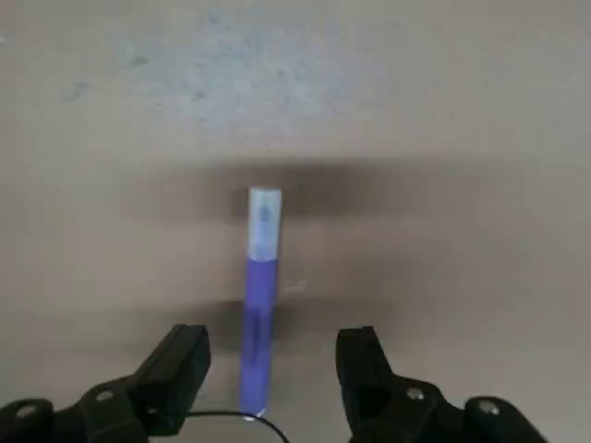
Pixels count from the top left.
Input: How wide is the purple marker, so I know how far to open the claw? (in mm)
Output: 15 millimeters
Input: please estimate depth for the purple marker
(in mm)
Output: 180 millimeters
